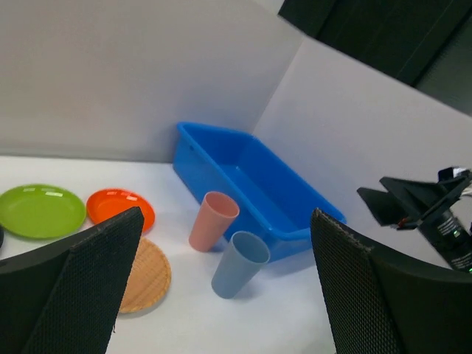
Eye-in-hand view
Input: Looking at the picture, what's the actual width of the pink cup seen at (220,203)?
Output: 2.8 in
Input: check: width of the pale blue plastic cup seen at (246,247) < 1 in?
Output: no
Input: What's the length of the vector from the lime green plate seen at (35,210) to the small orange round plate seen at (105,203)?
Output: 5.5 in
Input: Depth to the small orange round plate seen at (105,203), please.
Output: 25.8 in
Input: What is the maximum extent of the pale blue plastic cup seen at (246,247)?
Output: 5.6 in
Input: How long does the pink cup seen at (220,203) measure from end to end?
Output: 5.6 in
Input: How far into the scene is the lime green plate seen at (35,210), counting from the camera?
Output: 21.6 in
